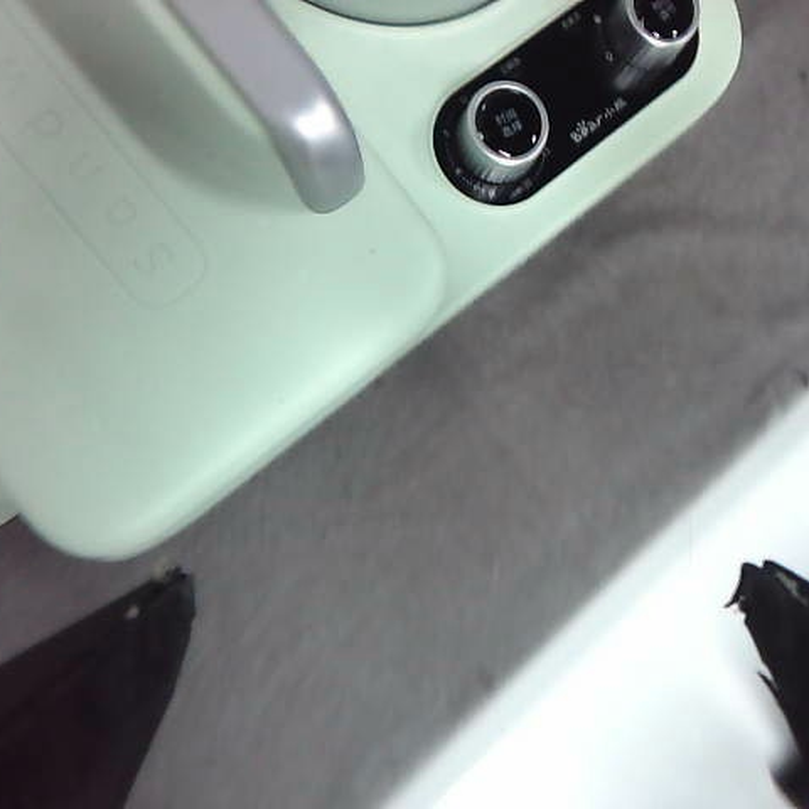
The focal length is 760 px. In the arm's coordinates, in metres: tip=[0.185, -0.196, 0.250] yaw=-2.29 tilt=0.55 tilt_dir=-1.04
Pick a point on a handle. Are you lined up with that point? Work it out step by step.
Handle: at (245, 37)
Going straight down, the gripper lands at: (380, 549)
Gap right in the image: about -0.050 m
Gap up in the image: about 0.153 m
Image right, in the arm's axes = (cos(yaw), sin(yaw)) = (cos(-2.29), sin(-2.29)) = (-0.659, -0.752)
Image up, in the arm's axes = (-sin(yaw), cos(yaw)) = (0.752, -0.659)
Move = gap right * image right + gap up * image up = -0.050 * (-0.659, -0.752) + 0.153 * (0.752, -0.659) = (0.148, -0.063) m
Target = tip + move = (0.185, -0.196) + (0.148, -0.063) = (0.333, -0.259) m
Length of the move = sqrt(0.148^2 + (-0.063)^2) = 0.161 m
Lined up (within 0.02 m)? 0.161 >= 0.02, so no
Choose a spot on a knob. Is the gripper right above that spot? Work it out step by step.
Knob: at (503, 133)
Going straight down, the gripper lands at: (380, 549)
Gap right in the image: about 0.039 m
Gap up in the image: about 0.159 m
Image right, in the arm's axes = (cos(yaw), sin(yaw)) = (cos(-2.29), sin(-2.29)) = (-0.659, -0.752)
Image up, in the arm's axes = (-sin(yaw), cos(yaw)) = (0.752, -0.659)
Move = gap right * image right + gap up * image up = 0.039 * (-0.659, -0.752) + 0.159 * (0.752, -0.659) = (0.094, -0.134) m
Target = tip + move = (0.185, -0.196) + (0.094, -0.134) = (0.279, -0.330) m
Length of the move = sqrt(0.094^2 + (-0.134)^2) = 0.164 m
Lined up (within 0.02 m)? 0.164 >= 0.02, so no
